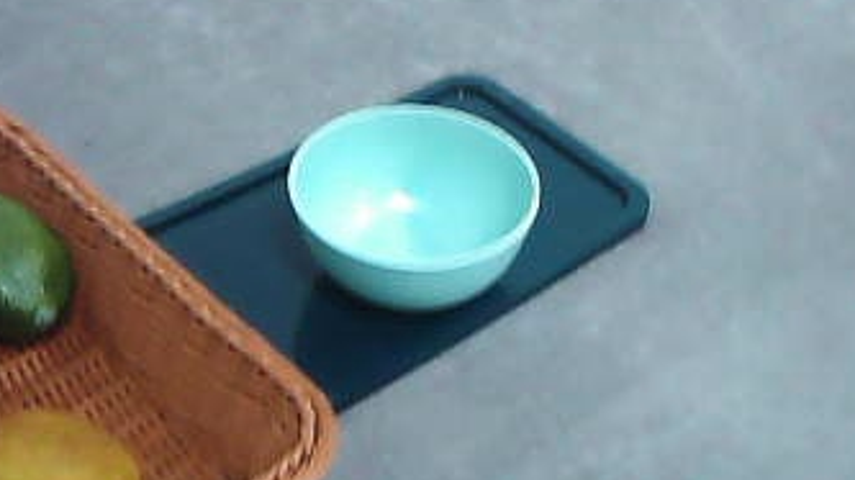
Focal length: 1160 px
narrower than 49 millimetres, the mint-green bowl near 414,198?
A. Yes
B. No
B.
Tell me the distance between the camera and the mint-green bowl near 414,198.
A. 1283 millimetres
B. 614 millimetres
B.
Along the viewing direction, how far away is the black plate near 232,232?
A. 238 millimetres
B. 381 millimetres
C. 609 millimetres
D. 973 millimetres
C.
